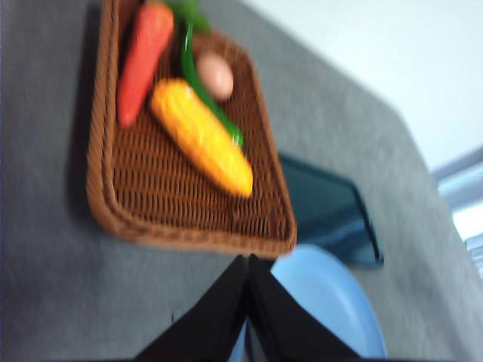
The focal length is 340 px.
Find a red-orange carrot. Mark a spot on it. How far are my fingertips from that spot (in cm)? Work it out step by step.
Where the fingertips would meet: at (249, 263), depth ≈ 12.3 cm
Red-orange carrot: at (142, 59), depth ≈ 32.8 cm
Ahead = object depth - fingertip depth = 32.8 - 12.3 = 20.5 cm
Right of the fingertips ≈ -10.1 cm
Down from the fingertips ≈ -14.5 cm
Straight-line distance = sqrt(ahead^2 + right^2 + down^2) = sqrt(20.5^2 + (-10.1)^2 + (-14.5)^2) = 27.1 cm
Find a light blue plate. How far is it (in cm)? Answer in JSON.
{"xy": [328, 302], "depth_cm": 42.0}
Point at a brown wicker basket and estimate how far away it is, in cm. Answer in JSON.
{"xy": [174, 219], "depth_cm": 31.0}
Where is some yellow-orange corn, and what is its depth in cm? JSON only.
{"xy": [201, 136], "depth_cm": 32.7}
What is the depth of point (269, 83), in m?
0.594
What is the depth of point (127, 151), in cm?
30.9
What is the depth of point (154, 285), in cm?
28.0
